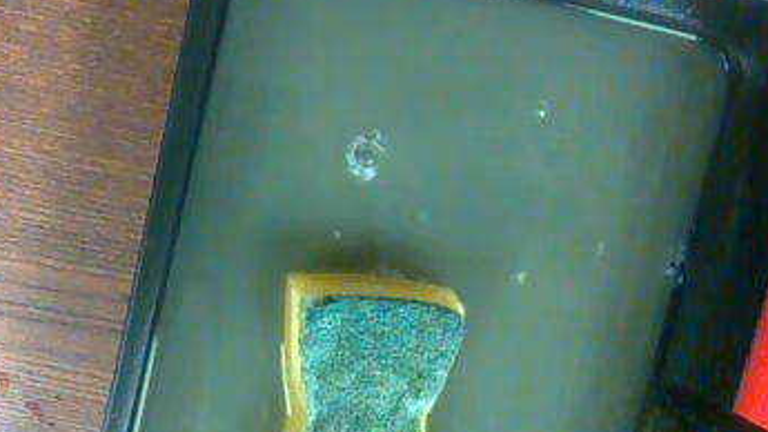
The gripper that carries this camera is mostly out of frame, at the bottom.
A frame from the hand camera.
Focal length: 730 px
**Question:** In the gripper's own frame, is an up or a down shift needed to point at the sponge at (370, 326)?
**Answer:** Down

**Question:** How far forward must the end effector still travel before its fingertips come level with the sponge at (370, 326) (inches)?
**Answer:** 4.3 in

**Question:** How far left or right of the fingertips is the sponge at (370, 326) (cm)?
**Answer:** Right by 2.5 cm

